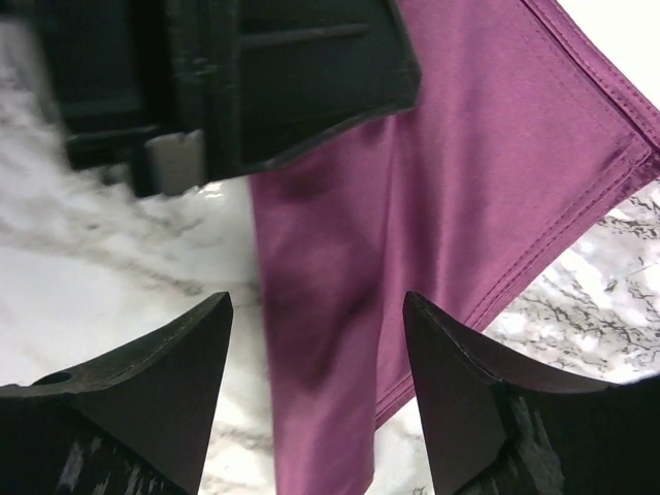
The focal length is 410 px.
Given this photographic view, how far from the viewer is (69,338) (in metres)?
0.177

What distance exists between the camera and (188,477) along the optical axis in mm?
104

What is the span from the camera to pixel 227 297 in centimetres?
14.7

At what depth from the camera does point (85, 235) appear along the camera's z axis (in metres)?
0.160

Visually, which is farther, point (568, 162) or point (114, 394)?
point (568, 162)

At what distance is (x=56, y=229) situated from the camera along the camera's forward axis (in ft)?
0.520

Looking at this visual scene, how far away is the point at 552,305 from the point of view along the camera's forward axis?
18.4cm

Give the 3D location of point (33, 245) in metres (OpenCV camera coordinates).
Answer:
(-0.120, -0.002, 0.161)

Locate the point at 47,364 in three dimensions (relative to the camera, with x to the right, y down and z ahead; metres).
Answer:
(-0.129, 0.052, 0.182)

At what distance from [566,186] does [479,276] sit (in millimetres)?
51

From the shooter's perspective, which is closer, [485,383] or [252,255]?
[485,383]

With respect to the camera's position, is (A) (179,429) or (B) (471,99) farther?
(B) (471,99)

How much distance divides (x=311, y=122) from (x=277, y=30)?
21 millimetres

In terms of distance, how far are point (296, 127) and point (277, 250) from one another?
0.259 ft

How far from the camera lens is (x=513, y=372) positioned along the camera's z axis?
7.5 centimetres

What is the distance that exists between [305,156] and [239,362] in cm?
9.9

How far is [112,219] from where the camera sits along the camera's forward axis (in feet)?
0.519
